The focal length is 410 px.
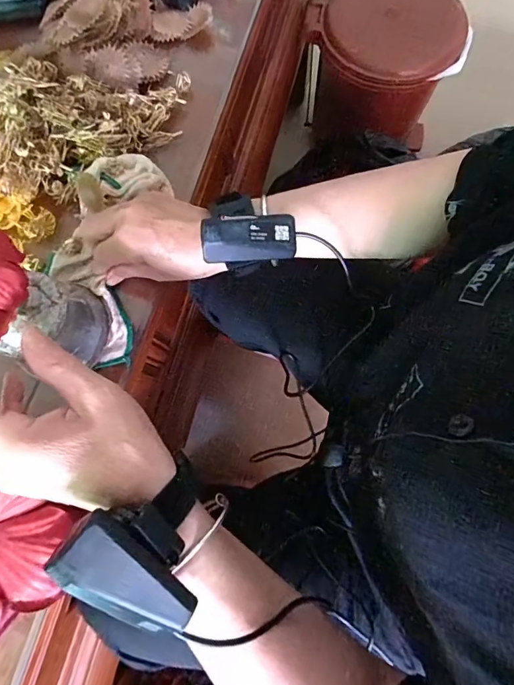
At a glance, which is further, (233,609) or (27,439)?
(233,609)

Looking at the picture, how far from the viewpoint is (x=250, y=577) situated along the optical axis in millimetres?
267

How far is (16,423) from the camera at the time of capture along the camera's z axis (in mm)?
218

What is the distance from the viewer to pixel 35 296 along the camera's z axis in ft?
1.020

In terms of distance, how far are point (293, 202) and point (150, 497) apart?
0.240 meters

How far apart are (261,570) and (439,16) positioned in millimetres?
899

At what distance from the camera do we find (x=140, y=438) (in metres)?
0.238

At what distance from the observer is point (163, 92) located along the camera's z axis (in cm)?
40.5

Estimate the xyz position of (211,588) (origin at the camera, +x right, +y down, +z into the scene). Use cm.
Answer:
(-2.5, 13.1, 24.4)

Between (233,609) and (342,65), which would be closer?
(233,609)

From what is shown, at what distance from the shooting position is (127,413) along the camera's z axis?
0.238 meters

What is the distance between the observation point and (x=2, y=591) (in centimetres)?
27.4

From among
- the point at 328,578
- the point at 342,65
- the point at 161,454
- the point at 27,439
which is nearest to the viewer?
the point at 27,439

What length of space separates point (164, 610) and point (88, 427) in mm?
94

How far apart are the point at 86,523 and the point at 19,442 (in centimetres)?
5.2

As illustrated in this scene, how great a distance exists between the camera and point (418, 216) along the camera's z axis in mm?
329

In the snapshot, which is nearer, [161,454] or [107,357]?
[161,454]

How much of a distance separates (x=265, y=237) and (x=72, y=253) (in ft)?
0.659

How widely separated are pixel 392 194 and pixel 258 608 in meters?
0.305

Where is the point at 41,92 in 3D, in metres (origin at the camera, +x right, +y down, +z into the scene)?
(-0.208, -0.245, 0.370)

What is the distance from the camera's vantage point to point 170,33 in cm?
42.6

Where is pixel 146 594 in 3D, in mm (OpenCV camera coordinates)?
(-52, 115, 209)

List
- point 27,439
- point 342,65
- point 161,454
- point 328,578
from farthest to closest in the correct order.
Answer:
point 342,65 > point 328,578 > point 161,454 > point 27,439
